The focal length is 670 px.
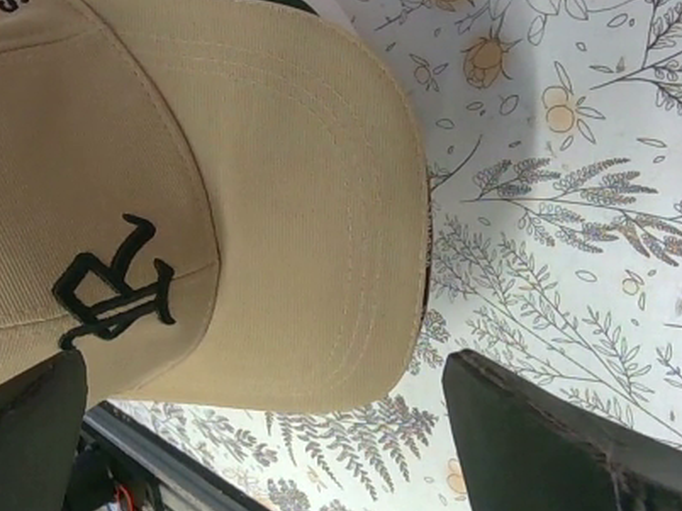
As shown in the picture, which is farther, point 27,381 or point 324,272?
point 324,272

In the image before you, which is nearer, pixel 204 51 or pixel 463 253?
pixel 204 51

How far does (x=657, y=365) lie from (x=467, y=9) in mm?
155

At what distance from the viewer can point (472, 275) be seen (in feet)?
1.006

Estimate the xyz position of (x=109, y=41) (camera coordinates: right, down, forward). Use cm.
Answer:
(-7.9, -7.3, 22.2)

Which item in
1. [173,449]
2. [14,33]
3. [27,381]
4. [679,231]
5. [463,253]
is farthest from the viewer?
[173,449]

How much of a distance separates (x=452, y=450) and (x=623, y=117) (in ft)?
0.609

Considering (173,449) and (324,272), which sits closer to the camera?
(324,272)

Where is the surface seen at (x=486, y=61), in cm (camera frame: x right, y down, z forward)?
(5.7, -7.6, 27.2)

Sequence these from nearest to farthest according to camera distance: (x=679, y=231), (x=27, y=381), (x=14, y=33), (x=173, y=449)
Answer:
1. (x=27, y=381)
2. (x=14, y=33)
3. (x=679, y=231)
4. (x=173, y=449)

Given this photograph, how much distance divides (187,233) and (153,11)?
0.251 feet

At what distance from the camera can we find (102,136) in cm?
21.0

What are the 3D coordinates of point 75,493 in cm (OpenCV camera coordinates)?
(-27.4, 24.6, 65.2)

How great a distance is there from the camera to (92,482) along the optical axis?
0.666 meters

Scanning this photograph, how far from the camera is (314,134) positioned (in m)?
0.220

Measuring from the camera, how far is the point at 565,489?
0.298ft

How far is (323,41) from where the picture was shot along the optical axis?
21.8cm

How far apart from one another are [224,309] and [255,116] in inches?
2.83

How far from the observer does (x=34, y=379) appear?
4.51 inches

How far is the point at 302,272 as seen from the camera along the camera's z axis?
232 mm

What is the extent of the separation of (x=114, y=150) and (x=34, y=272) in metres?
0.048

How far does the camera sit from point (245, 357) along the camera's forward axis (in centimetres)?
25.5
